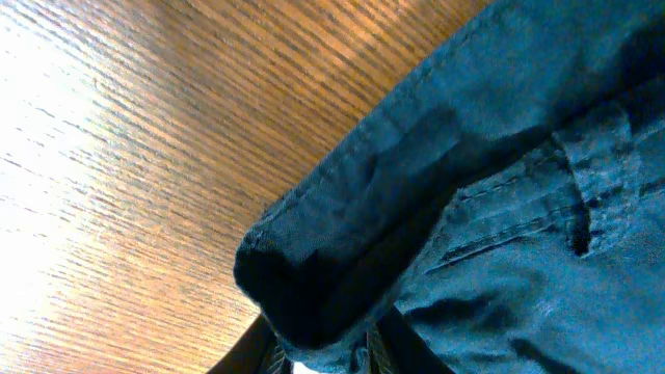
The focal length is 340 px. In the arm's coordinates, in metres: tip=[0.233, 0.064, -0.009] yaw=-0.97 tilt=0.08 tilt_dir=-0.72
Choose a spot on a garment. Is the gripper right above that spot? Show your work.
Garment: pixel (474, 217)
Spot straight below the gripper: (331, 307)
Error right in the picture ~ 0.037 m
Error up in the picture ~ 0.027 m
Picture right, in the arm's axes = (cos(yaw), sin(yaw)) = (cos(-0.97), sin(-0.97)) = (0.565, -0.825)
Picture up, in the arm's axes = (-sin(yaw), cos(yaw)) = (0.825, 0.565)
Move = error right * picture right + error up * picture up = 0.037 * (0.565, -0.825) + 0.027 * (0.825, 0.565) = (0.043, -0.015) m
Target = tip + move = (0.233, 0.064) + (0.043, -0.015) = (0.276, 0.049) m
Distance to move = sqrt(0.043**2 + (-0.015)**2) = 0.046 m
Lined up (within 0.02 m)? 0.046 >= 0.02, so no
